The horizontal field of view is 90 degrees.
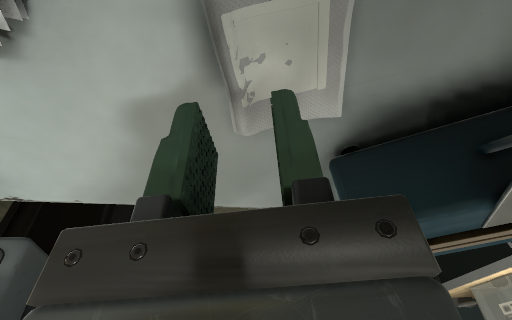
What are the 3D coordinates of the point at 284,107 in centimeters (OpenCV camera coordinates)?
(1.2, -2.1, 10.4)

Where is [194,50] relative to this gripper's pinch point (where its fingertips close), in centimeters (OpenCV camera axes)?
(-2.5, -4.0, 0.4)

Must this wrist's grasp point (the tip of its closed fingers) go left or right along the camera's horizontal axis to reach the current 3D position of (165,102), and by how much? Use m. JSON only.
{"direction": "left", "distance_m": 0.048}

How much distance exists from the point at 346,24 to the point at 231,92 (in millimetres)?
68

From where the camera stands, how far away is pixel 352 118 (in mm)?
179

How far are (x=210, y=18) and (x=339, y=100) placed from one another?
9.0cm

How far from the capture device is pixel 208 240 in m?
0.07

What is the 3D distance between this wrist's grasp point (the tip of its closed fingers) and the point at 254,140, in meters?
0.06

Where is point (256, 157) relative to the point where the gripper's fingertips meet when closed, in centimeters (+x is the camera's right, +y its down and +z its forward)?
(0.8, 1.5, 7.2)

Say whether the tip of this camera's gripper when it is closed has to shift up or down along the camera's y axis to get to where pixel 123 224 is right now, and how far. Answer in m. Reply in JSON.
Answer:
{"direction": "down", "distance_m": 0.035}

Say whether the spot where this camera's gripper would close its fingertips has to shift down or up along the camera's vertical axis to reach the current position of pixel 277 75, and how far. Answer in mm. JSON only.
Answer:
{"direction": "up", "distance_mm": 30}

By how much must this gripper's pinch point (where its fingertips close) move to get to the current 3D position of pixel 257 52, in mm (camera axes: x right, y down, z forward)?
(8, -38, 1)

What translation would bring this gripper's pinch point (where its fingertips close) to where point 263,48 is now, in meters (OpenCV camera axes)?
(0.011, -0.040, 0.000)

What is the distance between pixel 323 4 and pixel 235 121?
8.0 cm

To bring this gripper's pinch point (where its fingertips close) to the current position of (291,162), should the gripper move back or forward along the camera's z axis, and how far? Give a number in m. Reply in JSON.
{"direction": "back", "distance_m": 0.045}

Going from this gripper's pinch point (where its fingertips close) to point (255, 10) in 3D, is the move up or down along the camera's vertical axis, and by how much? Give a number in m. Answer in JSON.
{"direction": "up", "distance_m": 0.051}

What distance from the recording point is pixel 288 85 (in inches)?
5.81

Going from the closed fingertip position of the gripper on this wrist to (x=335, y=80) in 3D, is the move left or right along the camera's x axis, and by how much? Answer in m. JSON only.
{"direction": "right", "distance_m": 0.054}

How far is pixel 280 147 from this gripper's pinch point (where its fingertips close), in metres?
0.04

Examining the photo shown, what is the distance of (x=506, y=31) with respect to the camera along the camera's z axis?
0.458 feet
